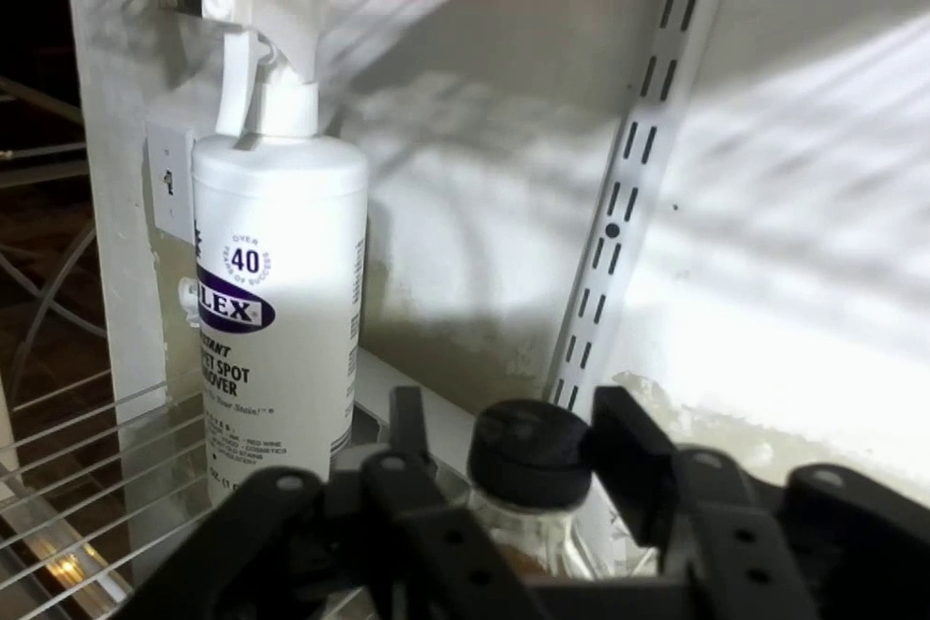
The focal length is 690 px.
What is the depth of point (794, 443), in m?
0.37
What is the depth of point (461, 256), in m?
0.46
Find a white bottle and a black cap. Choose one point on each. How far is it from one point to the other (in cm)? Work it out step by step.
White bottle: at (280, 176), depth ≈ 27.7 cm
Black cap: at (529, 469), depth ≈ 15.8 cm
Difference in the image plane ≈ 12.2 cm
Depth difference = 27.7 − 15.8 = 11.9 cm
Total distance = √(difference in the image plane² + depth difference²) = √(12.2² + 11.9²) = 17.0 cm
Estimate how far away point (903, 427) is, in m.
0.33
